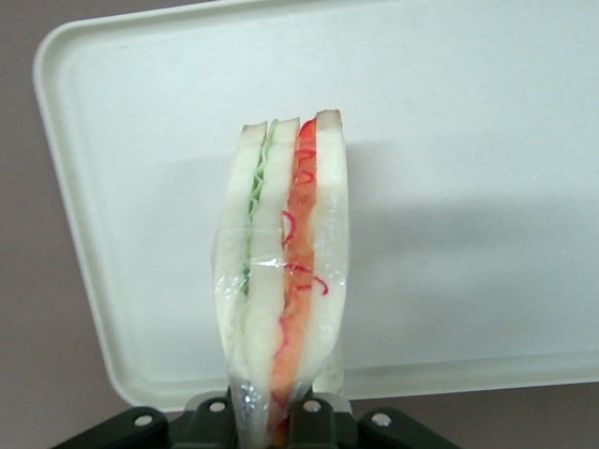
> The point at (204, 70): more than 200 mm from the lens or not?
yes
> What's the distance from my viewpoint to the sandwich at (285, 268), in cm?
13.7
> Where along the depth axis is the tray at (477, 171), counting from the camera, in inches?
10.3
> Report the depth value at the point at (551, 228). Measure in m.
0.265
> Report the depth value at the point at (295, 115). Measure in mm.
263
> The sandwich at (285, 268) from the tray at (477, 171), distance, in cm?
17.7
